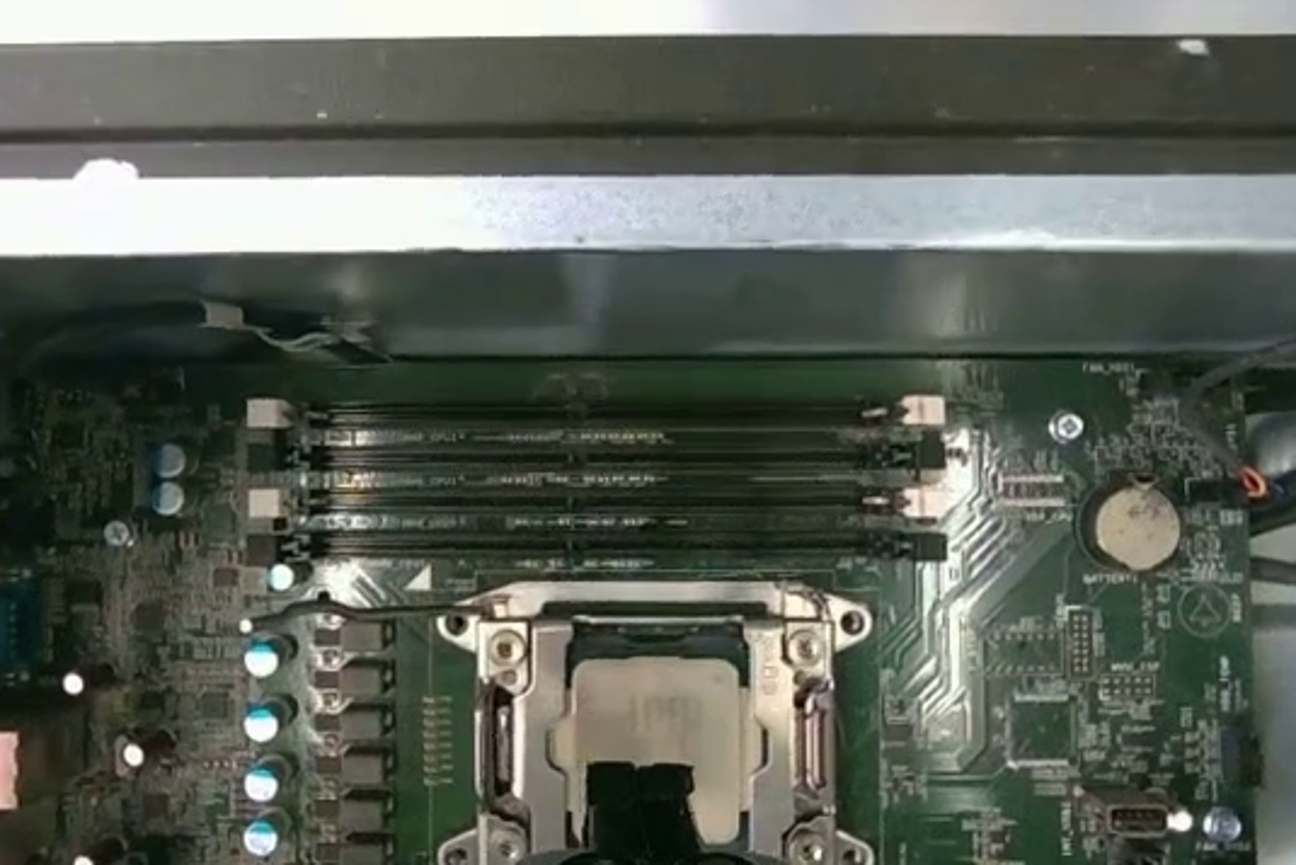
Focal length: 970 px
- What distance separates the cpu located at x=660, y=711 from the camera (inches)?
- ~8.7 in
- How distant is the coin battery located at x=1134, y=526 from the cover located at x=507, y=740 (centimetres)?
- ~15.4 cm
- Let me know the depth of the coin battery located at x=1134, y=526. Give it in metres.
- ~0.222 m
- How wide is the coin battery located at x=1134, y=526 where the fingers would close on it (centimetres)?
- ~2.3 cm
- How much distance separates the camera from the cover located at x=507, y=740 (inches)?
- ~8.8 in
